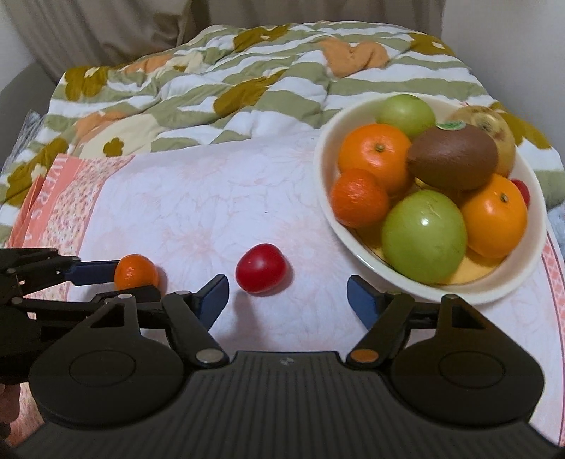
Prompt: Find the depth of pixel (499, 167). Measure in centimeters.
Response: 14.4cm

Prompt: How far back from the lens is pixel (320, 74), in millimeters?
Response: 587mm

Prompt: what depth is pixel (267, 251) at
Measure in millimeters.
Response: 167mm

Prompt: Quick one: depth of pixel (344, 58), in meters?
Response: 0.627m

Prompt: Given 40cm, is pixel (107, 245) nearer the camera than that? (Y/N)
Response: Y

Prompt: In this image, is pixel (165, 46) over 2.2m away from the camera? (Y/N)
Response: N

